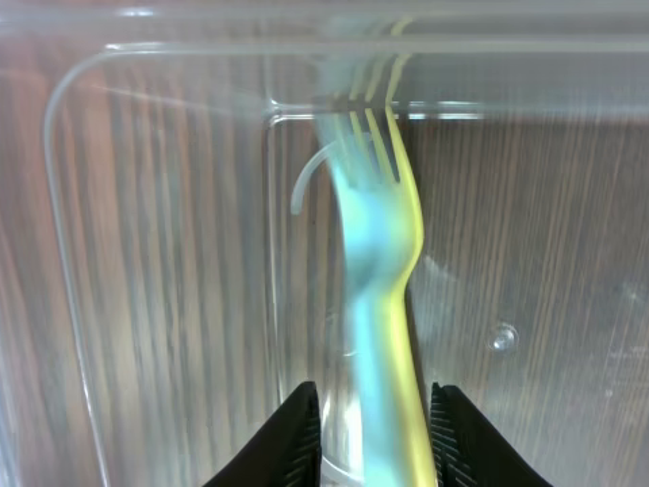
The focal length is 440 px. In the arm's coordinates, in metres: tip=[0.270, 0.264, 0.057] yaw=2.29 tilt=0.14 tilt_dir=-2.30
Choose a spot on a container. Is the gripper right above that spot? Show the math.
Container: at (152, 319)
Going straight down, the gripper lands at: (390, 298)
Error right in the image: about -0.092 m
Error up in the image: about -0.017 m
Image right, in the arm's axes = (cos(yaw), sin(yaw)) = (cos(2.29), sin(2.29)) = (-0.659, 0.752)
Image up, in the arm's axes = (-sin(yaw), cos(yaw)) = (-0.752, -0.659)
Move = error right * image right + error up * image up = -0.092 * (-0.659, 0.752) + (-0.017) * (-0.752, -0.659) = (0.073, -0.058) m
Goal = tip + move = (0.270, 0.264) + (0.073, -0.058) = (0.343, 0.206) m
Length of the move = sqrt(0.073^2 + (-0.058)^2) = 0.093 m
Lined up (within 0.02 m)? 0.093 >= 0.02, so no
